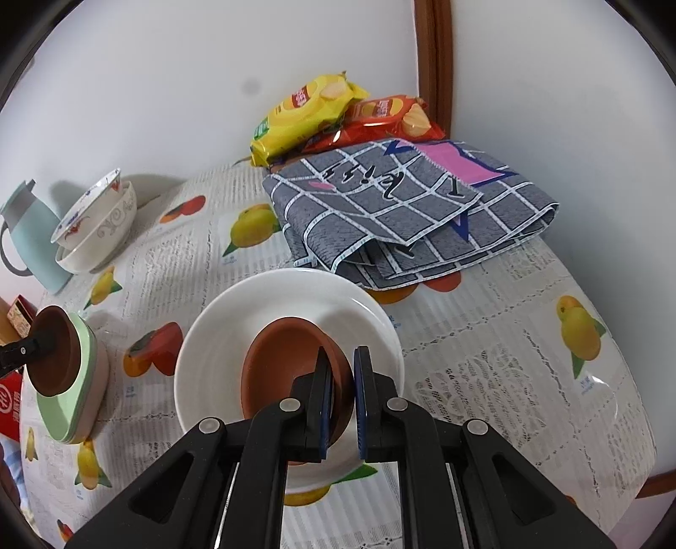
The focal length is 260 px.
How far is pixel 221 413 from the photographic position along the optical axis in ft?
0.415

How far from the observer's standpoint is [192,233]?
286 mm

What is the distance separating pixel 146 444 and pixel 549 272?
39.0 centimetres

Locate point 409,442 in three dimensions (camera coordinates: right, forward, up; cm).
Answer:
(1.7, 5.9, -4.1)

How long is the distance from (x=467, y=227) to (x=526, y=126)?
264mm

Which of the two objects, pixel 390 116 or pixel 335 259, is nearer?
pixel 335 259

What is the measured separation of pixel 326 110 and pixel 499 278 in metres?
0.280

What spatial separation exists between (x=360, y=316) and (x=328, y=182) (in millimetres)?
162

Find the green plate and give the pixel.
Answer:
(80, 401)

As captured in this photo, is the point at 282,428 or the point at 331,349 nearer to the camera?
the point at 282,428

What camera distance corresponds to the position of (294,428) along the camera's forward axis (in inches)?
2.73

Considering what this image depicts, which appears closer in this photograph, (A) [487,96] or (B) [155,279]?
(B) [155,279]

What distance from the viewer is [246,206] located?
0.301 m

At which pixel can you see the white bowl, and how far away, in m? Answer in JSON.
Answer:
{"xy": [237, 338], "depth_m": 0.152}

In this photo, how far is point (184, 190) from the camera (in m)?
0.371

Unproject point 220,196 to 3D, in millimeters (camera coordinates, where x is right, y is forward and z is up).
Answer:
(-178, 332, 133)

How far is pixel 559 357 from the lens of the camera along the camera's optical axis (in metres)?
0.142

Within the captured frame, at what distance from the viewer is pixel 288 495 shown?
12.2 cm

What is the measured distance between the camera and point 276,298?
0.511 feet
